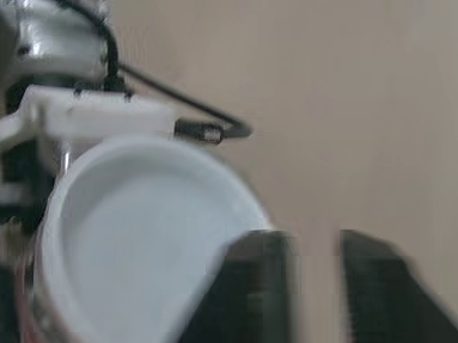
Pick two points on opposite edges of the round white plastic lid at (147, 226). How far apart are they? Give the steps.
Real size ≈ 6.2 cm
Edges: (72, 333), (202, 150)
Apparent size = √((202 − 72)² + (333 − 150)²) = 224 px
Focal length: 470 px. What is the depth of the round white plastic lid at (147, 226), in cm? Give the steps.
Depth = focal length × real size / apparent size = 470 × 6.2 / 224 = 13.0 cm
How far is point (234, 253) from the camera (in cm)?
8.1
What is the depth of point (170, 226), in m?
0.138
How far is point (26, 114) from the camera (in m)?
0.197
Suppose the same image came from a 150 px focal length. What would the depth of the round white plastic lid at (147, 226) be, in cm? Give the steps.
Depth = focal length × real size / apparent size = 150 × 6.2 / 224 = 4.2 cm
